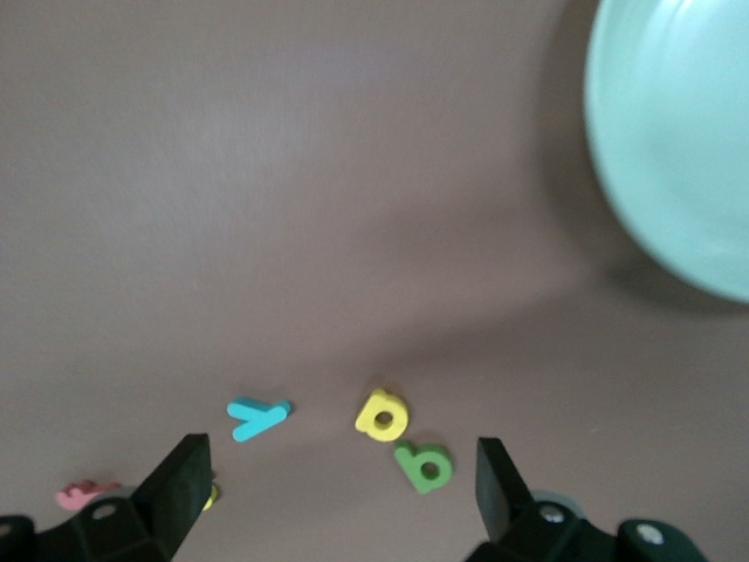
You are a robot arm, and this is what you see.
lateral delta fingertips to the blue plate at pixel 667,70
Answer:
right: 5.4 inches
If we only count the gripper's forward direction, how far is the blue plate at pixel 667,70 from the fingertips?
Answer:
1.9 inches
